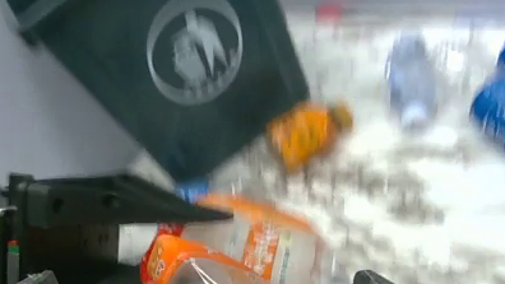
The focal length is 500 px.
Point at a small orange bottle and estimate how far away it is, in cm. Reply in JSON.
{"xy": [310, 127], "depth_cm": 66.4}
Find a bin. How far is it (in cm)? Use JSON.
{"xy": [154, 4], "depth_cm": 57.9}
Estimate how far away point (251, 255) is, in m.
0.276
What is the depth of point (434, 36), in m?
0.740
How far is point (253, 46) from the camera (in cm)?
66.9
